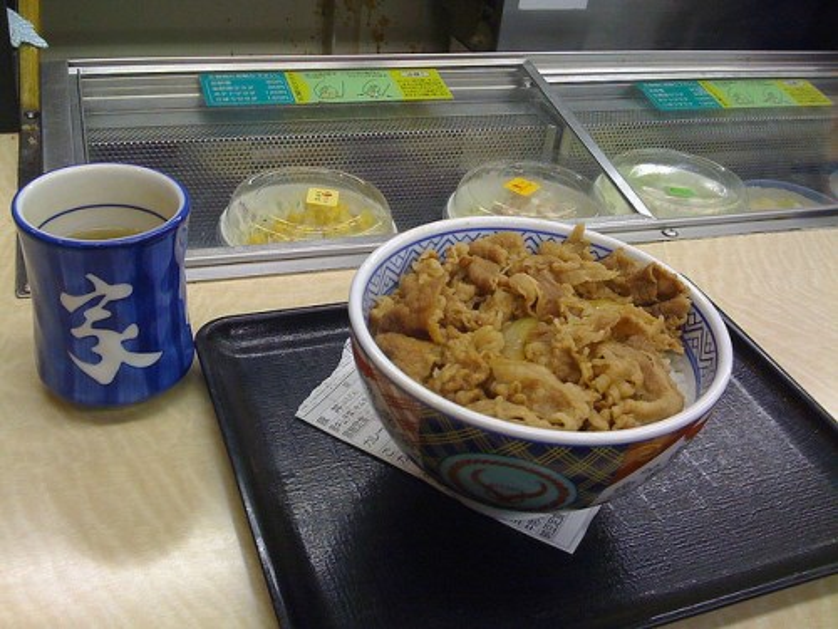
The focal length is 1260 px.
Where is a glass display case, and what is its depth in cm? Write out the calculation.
Position in the image: (461, 133)
Edge pixels: (46, 126), (837, 140)
Size in the image = sqrt((837 - 46)**2 + (140 - 126)**2) = 791 px
Actual size ~ 56.3 cm
Distance from the camera = focal length * actual size / size in the image = 1260 * 56.3 / 791 = 89.7 cm
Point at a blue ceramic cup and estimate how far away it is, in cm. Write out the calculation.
Position in the image: (106, 280)
Edge pixels: (94, 165), (119, 405)
Size in the image = sqrt((119 - 94)**2 + (405 - 165)**2) = 241 px
Actual size ~ 10.5 cm
Distance from the camera = focal length * actual size / size in the image = 1260 * 10.5 / 241 = 54.9 cm
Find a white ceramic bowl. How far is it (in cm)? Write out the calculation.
Position in the image: (513, 445)
Edge pixels: (352, 341), (681, 445)
Size in the image = sqrt((681 - 352)**2 + (445 - 341)**2) = 345 px
Actual size ~ 13.3 cm
Distance from the camera = focal length * actual size / size in the image = 1260 * 13.3 / 345 = 48.6 cm
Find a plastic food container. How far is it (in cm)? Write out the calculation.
Position in the image: (304, 208)
Edge pixels: (222, 213), (387, 205)
Size in the image = sqrt((387 - 222)**2 + (213 - 205)**2) = 165 px
Actual size ~ 10.6 cm
Distance from the camera = focal length * actual size / size in the image = 1260 * 10.6 / 165 = 80.9 cm
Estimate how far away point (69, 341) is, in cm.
54.1
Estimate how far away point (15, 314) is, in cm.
62.1
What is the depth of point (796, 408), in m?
0.62
